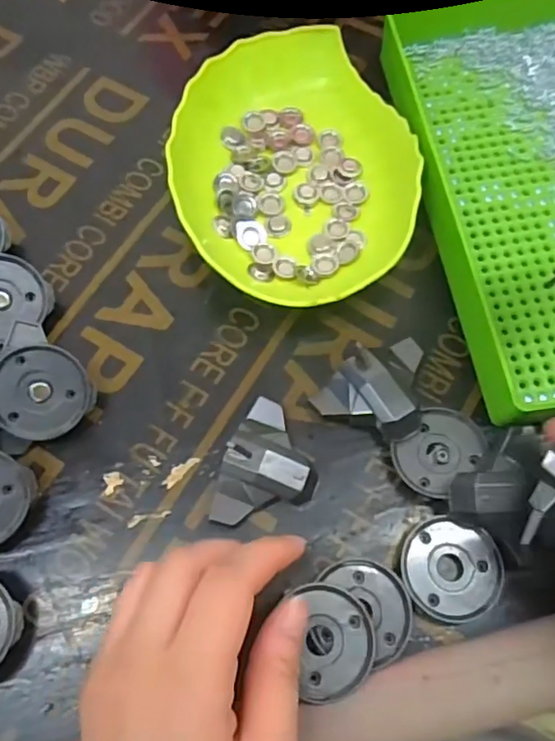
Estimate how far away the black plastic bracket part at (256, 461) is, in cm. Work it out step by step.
Opposite edges: (259, 396), (259, 509)
Actual size ≈ 5.0 cm
Size in the image = 509 − 396 = 113 px
Focal length ≈ 580 px
Distance = focal length × actual size ÷ size in the image = 580 × 5.0 ÷ 113 = 25.7 cm
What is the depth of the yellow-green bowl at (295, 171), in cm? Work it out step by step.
Opposite edges: (293, 28), (293, 307)
Actual size ≈ 14.9 cm
Size in the image = 307 − 28 = 279 px
Distance = focal length × actual size ÷ size in the image = 580 × 14.9 ÷ 279 = 31.0 cm
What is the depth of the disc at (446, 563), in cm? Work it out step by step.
Opposite edges: (449, 516), (449, 625)
Actual size ≈ 4.6 cm
Size in the image = 625 − 516 = 109 px
Distance = focal length × actual size ÷ size in the image = 580 × 4.6 ÷ 109 = 24.5 cm
